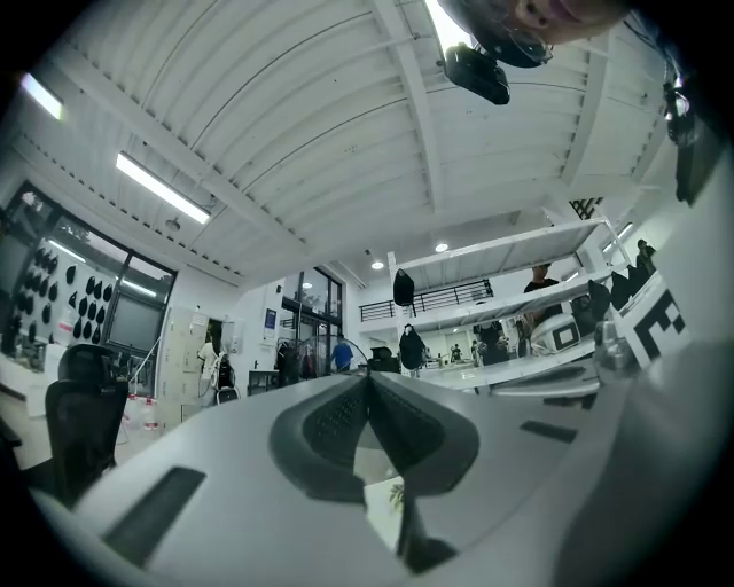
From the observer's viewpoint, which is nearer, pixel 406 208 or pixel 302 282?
pixel 406 208

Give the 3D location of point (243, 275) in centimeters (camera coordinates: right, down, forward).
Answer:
(-261.8, -32.2, 318.4)

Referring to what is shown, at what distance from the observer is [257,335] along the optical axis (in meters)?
3.297

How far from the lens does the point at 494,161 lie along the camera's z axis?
4.381 ft

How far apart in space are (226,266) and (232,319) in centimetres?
107.6

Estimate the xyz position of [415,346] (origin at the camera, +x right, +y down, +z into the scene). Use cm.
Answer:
(27.8, 32.7, 96.4)

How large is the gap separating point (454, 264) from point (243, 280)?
3750mm

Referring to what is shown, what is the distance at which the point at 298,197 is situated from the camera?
1.741 metres

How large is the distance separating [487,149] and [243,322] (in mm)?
4660

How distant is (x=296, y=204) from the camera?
71.98 inches

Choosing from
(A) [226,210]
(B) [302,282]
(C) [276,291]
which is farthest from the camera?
(B) [302,282]

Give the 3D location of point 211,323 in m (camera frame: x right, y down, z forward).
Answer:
(-2.508, 0.530, 2.195)

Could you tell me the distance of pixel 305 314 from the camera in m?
5.373

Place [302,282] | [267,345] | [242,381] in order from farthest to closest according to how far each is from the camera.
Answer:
[302,282], [267,345], [242,381]

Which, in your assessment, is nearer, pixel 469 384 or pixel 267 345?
pixel 469 384

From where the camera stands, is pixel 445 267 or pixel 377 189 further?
pixel 377 189

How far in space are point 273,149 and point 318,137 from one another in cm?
42.9

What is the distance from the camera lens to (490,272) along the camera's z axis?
149.2 centimetres

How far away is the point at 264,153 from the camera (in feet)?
3.927

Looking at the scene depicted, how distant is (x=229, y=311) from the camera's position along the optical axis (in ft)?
9.344

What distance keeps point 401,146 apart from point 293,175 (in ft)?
3.602

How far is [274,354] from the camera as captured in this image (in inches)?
140.73

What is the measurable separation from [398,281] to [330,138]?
1364mm
